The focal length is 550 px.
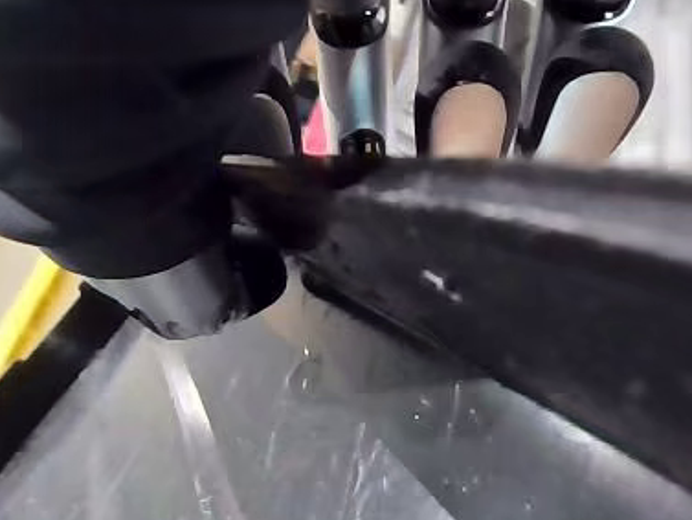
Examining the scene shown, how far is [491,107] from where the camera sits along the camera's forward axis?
12.3 centimetres

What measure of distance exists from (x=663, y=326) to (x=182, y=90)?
0.05 m

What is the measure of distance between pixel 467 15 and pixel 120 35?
0.09 meters

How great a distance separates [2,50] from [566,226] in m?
0.05

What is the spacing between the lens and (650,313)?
0.04m

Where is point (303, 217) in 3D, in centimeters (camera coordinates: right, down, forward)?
(-0.5, -0.6, 7.3)

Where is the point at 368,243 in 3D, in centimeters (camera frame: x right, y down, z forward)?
(0.3, -0.2, 6.7)

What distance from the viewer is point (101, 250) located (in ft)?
0.23

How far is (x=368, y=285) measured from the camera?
0.252 ft

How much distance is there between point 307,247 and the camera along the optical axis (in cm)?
8.1

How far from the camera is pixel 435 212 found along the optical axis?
2.11 inches

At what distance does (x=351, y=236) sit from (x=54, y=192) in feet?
0.11

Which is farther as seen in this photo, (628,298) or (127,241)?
(127,241)

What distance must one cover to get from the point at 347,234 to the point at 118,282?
0.03m

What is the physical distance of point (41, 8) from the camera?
42 millimetres

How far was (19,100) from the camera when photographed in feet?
0.16

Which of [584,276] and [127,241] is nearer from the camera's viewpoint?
[584,276]

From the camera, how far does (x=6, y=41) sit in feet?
0.14

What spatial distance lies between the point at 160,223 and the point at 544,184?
0.05 m

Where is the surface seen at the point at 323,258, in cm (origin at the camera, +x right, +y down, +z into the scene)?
(-0.3, 0.0, 8.1)
